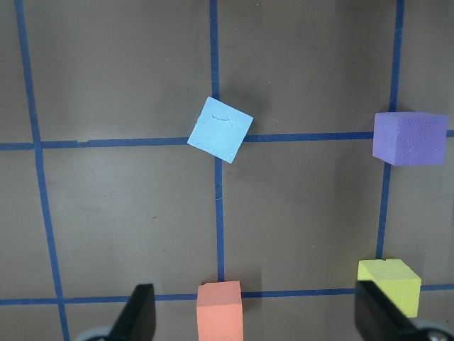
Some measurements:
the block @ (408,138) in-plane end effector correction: 0.201 meters right / 0.074 meters up
